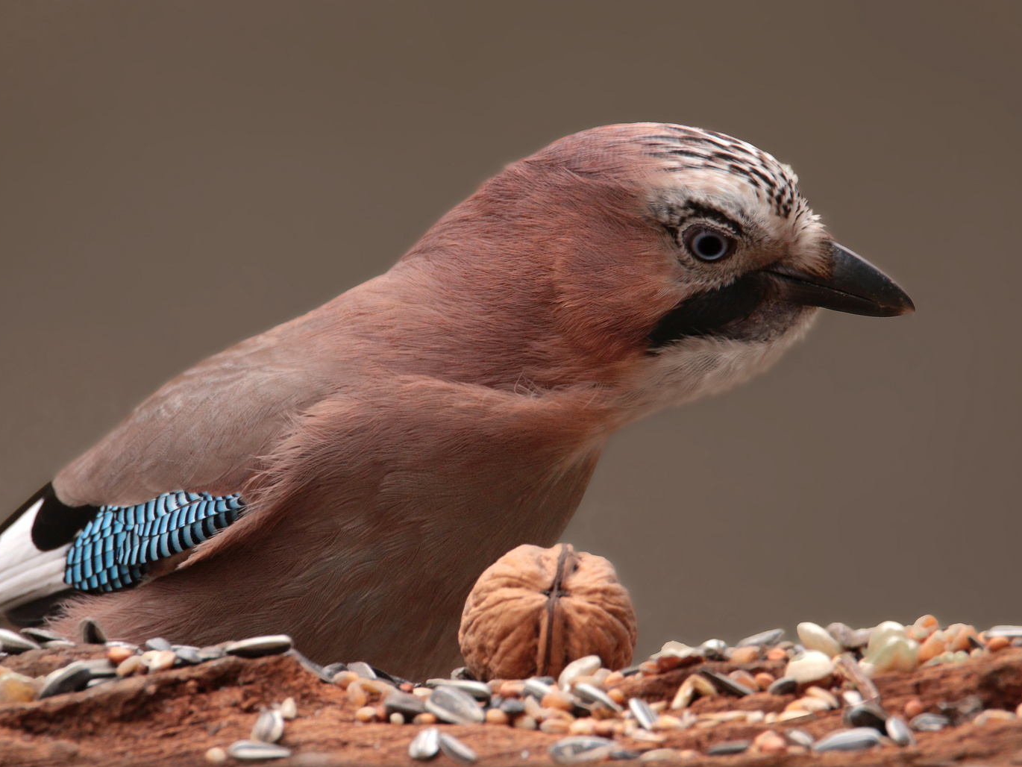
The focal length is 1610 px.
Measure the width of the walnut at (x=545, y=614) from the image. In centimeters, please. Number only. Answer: 3.1
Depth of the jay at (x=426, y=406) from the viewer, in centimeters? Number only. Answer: 32.7
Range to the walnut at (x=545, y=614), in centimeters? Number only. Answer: 28.8
